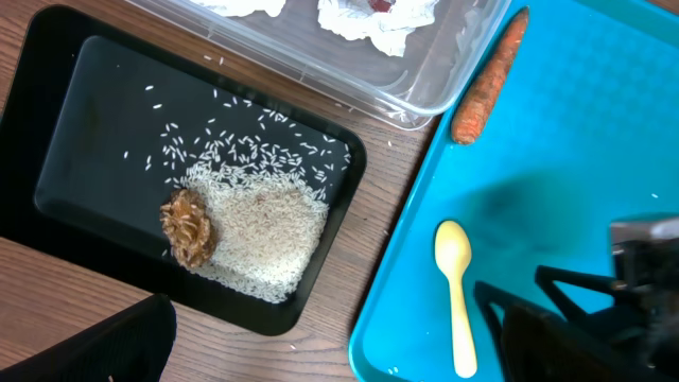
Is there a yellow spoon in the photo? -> Yes, there is.
If the hand keeps moving straight where it points, how far until the fingertips are level with the brown chunk at (189, 227)? -> Approximately 7.0 inches
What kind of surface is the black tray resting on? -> A brown wood-grain surface
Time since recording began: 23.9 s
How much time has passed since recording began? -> 23.9 s
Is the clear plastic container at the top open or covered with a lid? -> Open
